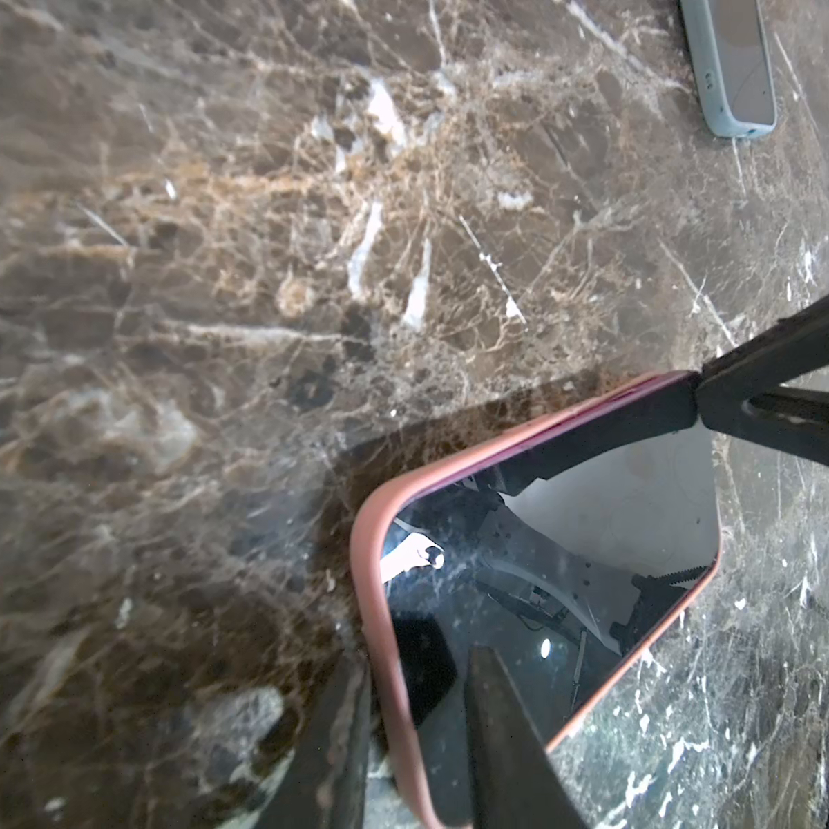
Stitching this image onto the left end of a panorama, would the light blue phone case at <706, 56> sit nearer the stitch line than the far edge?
Yes
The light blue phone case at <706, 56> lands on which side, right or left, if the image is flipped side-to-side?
Left
